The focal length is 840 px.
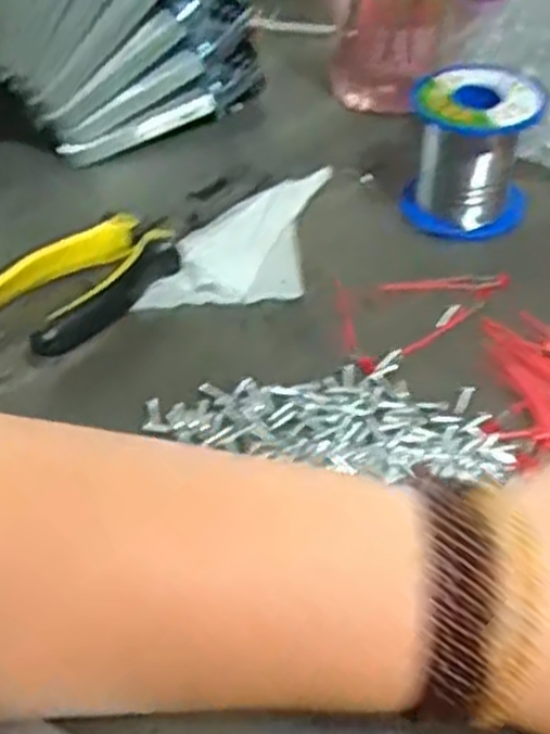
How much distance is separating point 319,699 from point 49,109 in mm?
409

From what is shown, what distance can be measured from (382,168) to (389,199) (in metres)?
0.04

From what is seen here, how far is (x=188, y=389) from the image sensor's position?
1.244 feet

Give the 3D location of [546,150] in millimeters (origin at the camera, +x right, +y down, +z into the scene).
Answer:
(149, -118, 489)

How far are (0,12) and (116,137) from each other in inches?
3.64

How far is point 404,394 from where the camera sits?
1.238ft

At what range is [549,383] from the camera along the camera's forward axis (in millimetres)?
376

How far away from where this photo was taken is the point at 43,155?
523 mm

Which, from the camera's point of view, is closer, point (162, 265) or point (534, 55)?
point (162, 265)

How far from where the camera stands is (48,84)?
19.91 inches

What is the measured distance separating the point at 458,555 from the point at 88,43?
0.41 metres

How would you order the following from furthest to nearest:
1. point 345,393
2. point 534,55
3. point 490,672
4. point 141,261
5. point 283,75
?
point 283,75
point 534,55
point 141,261
point 345,393
point 490,672

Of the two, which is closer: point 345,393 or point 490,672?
point 490,672

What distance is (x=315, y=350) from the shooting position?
0.41m

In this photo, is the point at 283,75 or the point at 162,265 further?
the point at 283,75

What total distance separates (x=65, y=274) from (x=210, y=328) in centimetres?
8.8

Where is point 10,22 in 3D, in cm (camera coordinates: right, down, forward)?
(-14.5, -18.7, 47.6)

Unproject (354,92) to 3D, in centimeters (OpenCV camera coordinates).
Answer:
(5.3, -18.6, 60.3)

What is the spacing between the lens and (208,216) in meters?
0.48

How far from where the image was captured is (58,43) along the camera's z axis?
0.50 meters

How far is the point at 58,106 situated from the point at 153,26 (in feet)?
0.24

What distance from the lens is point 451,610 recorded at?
0.20m

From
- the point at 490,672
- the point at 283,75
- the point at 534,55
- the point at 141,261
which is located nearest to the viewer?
the point at 490,672
